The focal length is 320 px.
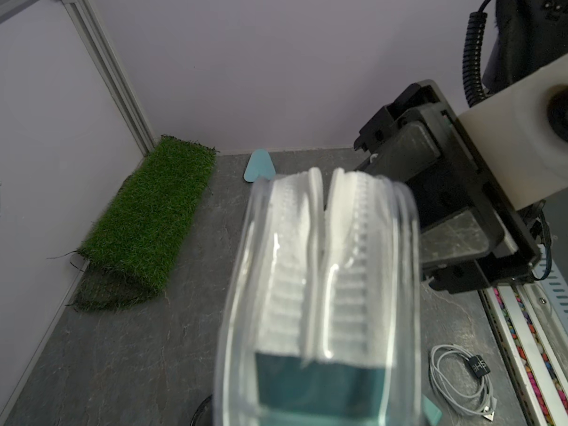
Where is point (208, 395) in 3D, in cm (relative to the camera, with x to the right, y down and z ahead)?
(-10.4, 23.8, 47.7)

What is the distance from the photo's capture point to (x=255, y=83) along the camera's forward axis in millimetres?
713

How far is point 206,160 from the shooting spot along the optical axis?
758mm

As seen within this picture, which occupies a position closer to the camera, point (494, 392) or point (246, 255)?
point (246, 255)

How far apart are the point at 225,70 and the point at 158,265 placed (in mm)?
413

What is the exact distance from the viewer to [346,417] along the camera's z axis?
6.6 cm

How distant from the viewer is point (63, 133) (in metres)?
0.62

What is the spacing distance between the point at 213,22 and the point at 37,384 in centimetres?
65.4

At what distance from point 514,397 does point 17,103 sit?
83.7 cm

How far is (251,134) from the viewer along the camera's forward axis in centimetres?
80.2

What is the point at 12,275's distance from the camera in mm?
524

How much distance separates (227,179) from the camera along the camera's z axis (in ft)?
2.46

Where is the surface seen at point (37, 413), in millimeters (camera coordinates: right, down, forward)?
(-346, 261, 498)

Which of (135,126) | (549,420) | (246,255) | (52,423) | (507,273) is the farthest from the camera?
(135,126)

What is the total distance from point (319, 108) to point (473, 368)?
21.83 inches

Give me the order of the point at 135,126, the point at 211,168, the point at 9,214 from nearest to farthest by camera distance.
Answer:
the point at 9,214, the point at 211,168, the point at 135,126

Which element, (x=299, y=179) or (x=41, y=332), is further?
(x=41, y=332)

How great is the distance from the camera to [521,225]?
14.2cm

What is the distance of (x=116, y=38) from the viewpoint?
683 mm

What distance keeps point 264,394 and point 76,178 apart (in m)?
0.71

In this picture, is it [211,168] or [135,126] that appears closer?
[211,168]

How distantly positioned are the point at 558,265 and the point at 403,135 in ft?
1.88

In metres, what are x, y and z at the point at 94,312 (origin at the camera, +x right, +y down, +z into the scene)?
(-0.321, 0.156, 0.581)
